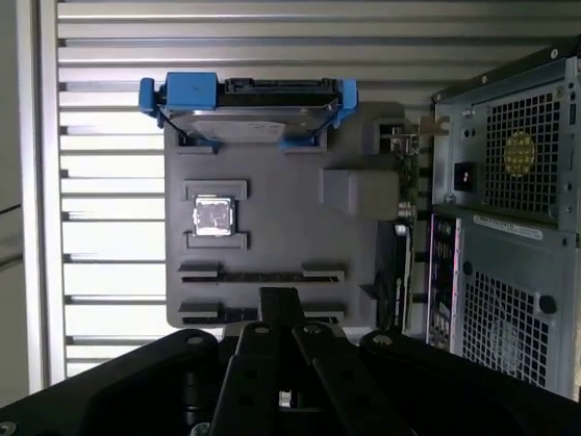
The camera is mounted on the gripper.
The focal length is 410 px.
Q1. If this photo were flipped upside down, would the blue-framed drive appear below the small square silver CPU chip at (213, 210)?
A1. yes

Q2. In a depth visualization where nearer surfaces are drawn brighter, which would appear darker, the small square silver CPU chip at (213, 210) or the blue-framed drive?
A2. the small square silver CPU chip

